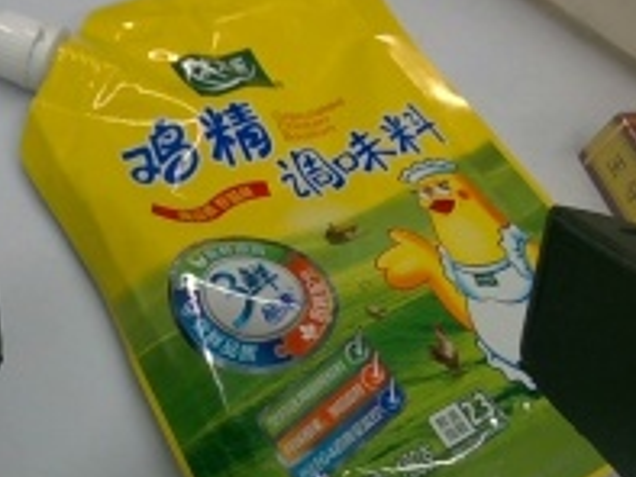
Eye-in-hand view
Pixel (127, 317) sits 6.9 inches from the camera.
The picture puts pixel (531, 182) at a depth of 9.5 inches.
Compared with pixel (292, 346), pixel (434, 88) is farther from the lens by 3.2 inches.
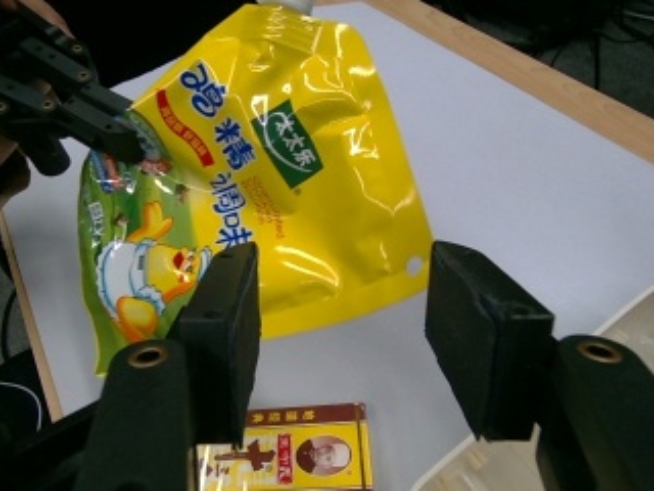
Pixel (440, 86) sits 18.9 inches from the camera.
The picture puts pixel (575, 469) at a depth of 2.6 inches.
